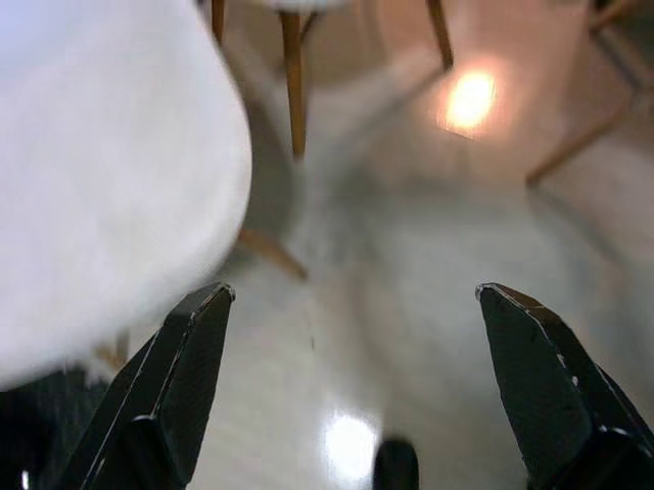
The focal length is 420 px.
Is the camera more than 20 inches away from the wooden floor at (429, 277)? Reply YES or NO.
YES.
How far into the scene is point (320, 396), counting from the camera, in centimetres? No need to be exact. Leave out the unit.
72
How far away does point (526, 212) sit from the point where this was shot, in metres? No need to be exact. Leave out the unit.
0.83
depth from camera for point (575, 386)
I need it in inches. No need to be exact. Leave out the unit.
3
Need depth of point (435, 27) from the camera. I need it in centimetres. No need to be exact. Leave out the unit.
85
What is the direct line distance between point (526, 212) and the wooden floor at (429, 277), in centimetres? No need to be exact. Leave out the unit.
24
